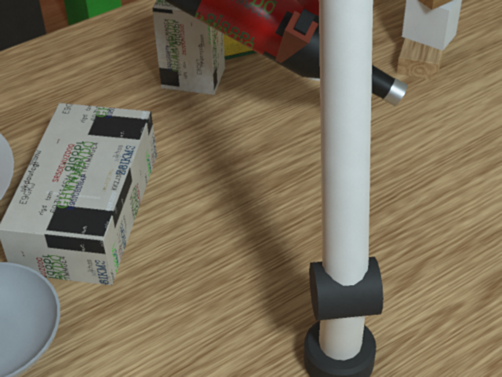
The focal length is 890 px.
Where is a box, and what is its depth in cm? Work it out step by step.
Position in the image: (81, 193)
Endpoints: (27, 170), (138, 208)
Size in the image = √((138 - 27)² + (208 - 170)²) = 117 px
Actual size ≈ 13.7 cm
Distance from the camera = focal length × actual size / size in the image = 890 × 13.7 / 117 = 104.2 cm
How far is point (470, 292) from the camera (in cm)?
98.6
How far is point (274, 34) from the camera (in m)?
1.026
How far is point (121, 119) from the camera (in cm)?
108.7
